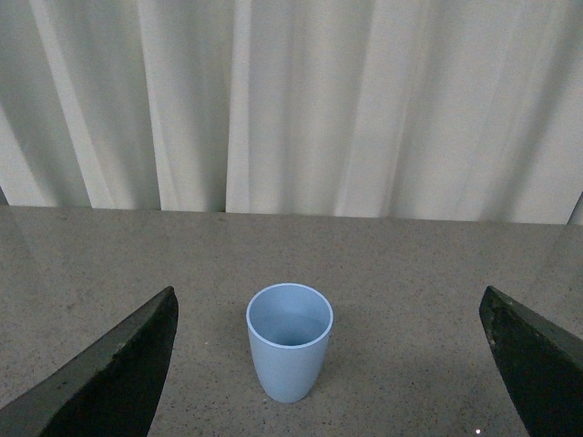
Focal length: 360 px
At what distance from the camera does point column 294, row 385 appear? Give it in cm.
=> 33.0cm
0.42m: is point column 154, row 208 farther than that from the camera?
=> yes
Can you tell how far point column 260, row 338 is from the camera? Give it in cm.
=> 30.0cm
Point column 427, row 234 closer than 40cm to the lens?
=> no
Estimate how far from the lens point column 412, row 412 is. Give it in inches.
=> 13.7in
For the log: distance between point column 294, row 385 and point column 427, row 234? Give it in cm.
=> 39.9cm
